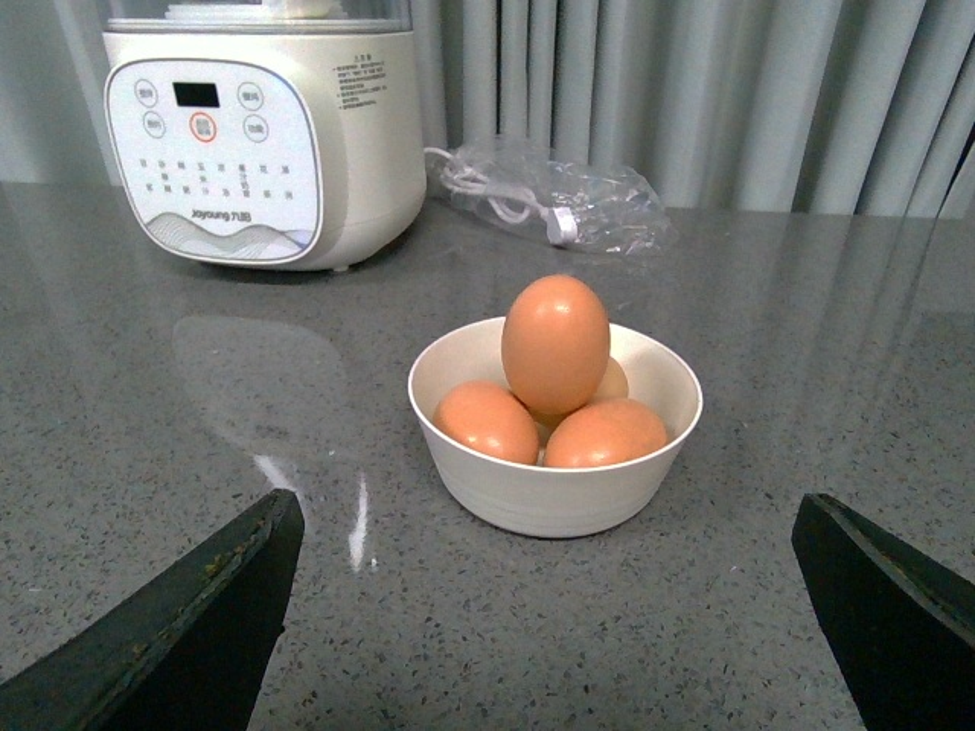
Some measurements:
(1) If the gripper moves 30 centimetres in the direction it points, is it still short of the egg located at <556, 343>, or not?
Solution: no
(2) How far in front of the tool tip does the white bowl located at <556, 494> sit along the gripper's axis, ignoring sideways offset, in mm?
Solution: 89
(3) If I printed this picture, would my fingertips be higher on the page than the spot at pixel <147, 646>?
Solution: yes
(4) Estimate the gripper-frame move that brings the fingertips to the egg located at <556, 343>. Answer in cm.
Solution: 1.7 to the right / 3.5 down / 12.8 forward
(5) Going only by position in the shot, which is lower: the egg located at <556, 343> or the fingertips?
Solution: the fingertips
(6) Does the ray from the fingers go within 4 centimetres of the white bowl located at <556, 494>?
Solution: no
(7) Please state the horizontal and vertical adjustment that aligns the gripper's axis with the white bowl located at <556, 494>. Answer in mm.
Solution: 16 to the right / 75 down
